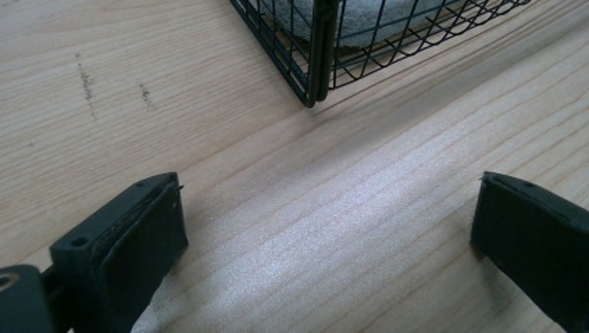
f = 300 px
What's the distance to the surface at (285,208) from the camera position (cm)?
10.3 cm
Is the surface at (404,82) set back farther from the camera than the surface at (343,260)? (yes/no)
yes
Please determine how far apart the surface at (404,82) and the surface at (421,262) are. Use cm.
7.4 cm
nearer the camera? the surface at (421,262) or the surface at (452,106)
the surface at (421,262)
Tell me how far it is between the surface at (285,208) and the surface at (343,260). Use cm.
2.5 cm
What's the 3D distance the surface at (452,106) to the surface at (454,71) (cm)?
1.9 cm
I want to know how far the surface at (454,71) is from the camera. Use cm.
12.9 cm
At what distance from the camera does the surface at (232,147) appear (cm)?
11.4 cm
